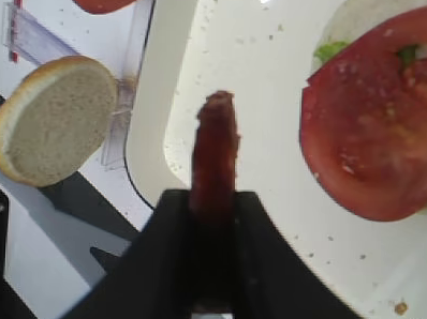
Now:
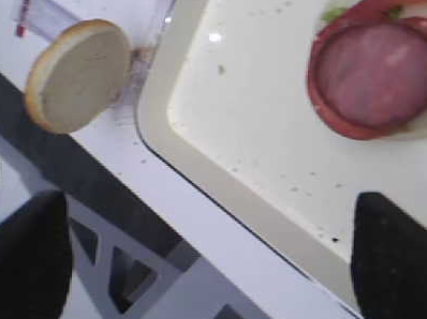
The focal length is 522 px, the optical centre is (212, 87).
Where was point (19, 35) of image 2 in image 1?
[13, 61]
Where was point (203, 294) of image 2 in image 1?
hidden
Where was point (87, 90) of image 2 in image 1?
[69, 135]
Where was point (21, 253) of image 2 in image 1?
on the gripper
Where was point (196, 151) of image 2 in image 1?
hidden
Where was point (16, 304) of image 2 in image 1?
on the gripper
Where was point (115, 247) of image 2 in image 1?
hidden
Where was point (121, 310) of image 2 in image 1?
out of view
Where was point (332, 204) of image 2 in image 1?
[354, 274]
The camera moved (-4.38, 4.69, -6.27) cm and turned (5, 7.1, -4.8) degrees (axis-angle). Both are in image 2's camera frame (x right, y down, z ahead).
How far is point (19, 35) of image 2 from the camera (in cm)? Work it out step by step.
Match in image 1: (13, 61)
Lens distortion: small
With the camera's turn undone = (13, 61) rotated by (-5, -7.1, 4.8) degrees = (-63, 86)
Disparity in x = -63 - 19 = -82 px
Pixels from centre = -63 - 212 = -275 px
Depth = (focal length · move right - pixels from centre · move ahead) / disparity = (522 · (-4.38) - (-275) · (-6.27)) / (-82) = (-2286.36 - 1724.25) / (-82) = -4010.61 / (-82) = 48.9 cm
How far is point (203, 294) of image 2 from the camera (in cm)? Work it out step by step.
Match in image 1: hidden, so can't triangulate
Depth ≈ 60.4 cm
